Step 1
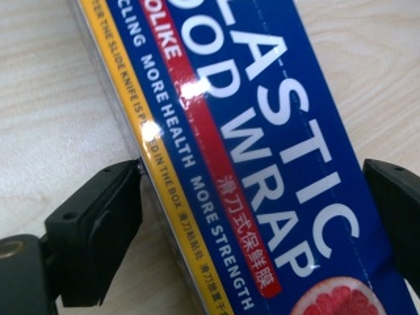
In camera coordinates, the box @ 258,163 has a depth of 0.069 m.
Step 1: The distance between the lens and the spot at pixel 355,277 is 0.072 m.
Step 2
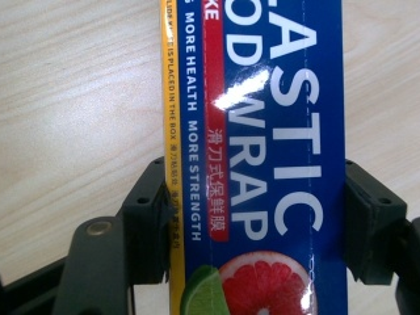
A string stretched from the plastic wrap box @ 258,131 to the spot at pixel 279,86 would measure 0.015 m.
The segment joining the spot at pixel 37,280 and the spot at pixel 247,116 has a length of 0.066 m.
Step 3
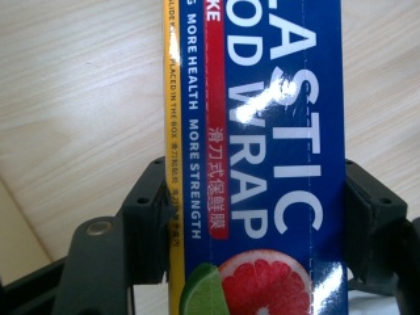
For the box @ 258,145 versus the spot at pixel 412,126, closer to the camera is the box @ 258,145.
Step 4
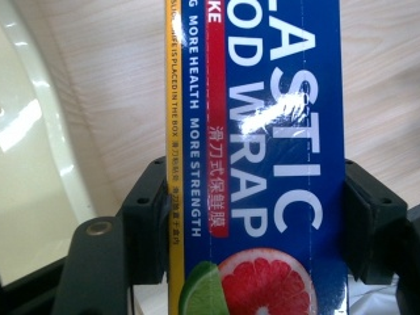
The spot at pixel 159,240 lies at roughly 0.075 m from the camera.
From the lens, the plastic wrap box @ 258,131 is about 0.084 m away.
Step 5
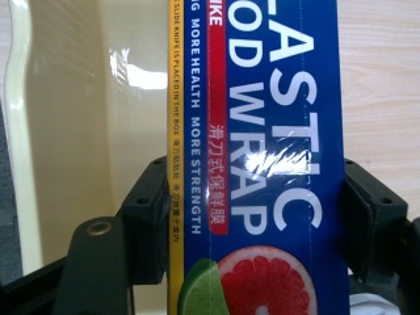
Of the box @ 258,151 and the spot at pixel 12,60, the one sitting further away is the spot at pixel 12,60.
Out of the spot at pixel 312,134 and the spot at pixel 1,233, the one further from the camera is the spot at pixel 1,233.
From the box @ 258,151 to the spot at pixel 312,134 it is 0.017 m.
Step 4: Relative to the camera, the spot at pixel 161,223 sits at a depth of 0.076 m.
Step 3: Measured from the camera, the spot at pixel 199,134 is 0.084 m away.
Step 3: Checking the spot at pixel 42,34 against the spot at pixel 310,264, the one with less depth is the spot at pixel 310,264.
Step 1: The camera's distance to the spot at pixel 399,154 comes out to 0.147 m.
